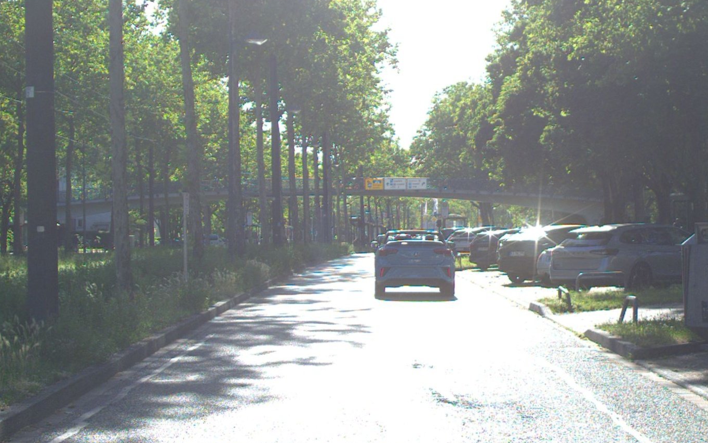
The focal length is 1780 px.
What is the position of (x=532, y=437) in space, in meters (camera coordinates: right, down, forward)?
(1.32, 1.59, 13.15)

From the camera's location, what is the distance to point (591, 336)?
25379 millimetres

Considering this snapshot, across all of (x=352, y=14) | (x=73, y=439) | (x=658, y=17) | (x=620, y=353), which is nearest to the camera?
(x=73, y=439)

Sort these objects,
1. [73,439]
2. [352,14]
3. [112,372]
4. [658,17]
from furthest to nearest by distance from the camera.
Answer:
[352,14]
[658,17]
[112,372]
[73,439]

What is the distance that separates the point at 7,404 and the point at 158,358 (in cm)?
672

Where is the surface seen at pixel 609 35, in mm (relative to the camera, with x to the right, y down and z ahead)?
(7054, -5122, 49217)

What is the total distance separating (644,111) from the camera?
56.4 m

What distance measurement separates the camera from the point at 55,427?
13721mm

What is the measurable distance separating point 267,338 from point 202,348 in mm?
2576

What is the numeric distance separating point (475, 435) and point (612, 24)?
135 ft

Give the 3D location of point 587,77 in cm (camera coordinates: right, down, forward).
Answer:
(784, -480, 5978)

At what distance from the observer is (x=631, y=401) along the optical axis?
16129 millimetres

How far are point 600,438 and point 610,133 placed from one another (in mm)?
45529

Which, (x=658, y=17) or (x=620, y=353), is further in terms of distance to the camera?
(x=658, y=17)

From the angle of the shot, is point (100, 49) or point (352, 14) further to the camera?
point (100, 49)

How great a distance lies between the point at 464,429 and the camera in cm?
1376

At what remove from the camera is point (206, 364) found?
65.0 feet

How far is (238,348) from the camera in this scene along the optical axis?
22.5 metres

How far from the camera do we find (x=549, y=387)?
1730cm

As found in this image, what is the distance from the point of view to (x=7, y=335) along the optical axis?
15.4 meters

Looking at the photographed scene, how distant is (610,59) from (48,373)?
40.7 metres

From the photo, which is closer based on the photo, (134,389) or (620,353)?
(134,389)

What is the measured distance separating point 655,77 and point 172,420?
150 ft
